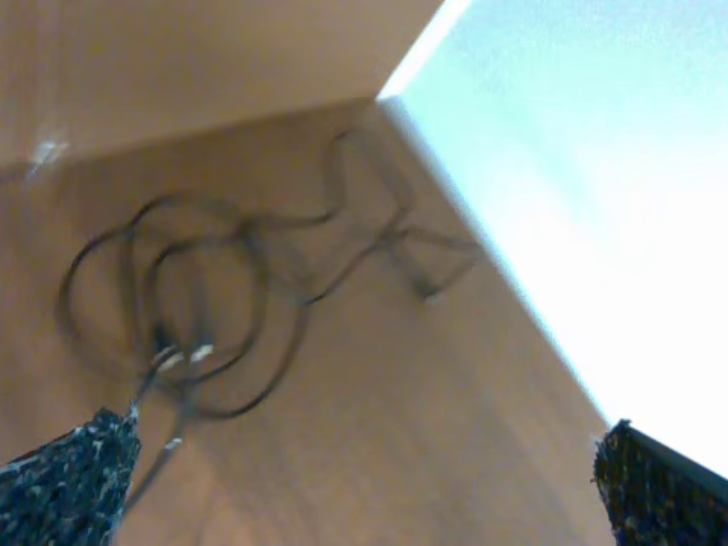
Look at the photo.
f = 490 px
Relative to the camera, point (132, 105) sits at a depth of 39.7 cm.
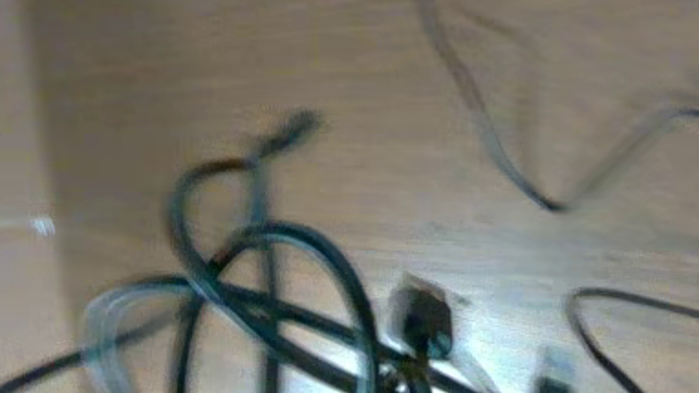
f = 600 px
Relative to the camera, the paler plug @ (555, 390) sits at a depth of 33.7 cm.
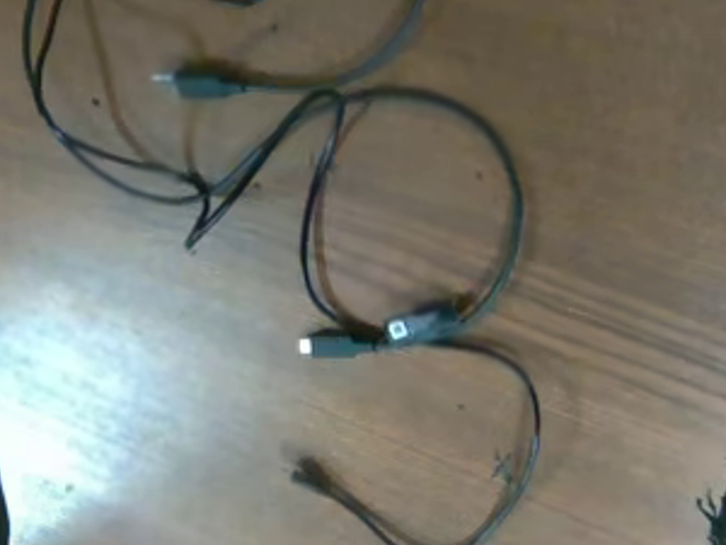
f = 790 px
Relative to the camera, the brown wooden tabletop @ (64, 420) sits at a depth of 47.1 cm.
